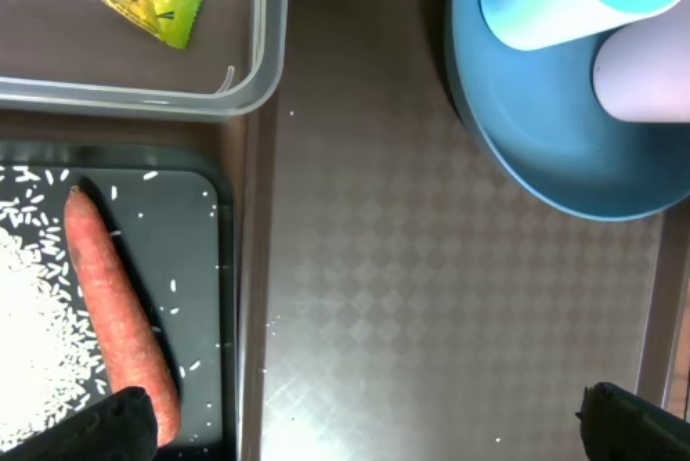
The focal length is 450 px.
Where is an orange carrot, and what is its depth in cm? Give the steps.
Pixel: (129, 345)
Opposite edges: (69, 196), (165, 443)
Size in the image = √((165 − 69)² + (443 − 196)²) = 265 px
Physical size ≈ 13.1 cm
Depth = focal length × physical size ÷ size in the image = 450 × 13.1 ÷ 265 = 22.2 cm
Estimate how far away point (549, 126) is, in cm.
27.9
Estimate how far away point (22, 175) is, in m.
0.21
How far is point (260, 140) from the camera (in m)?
0.24
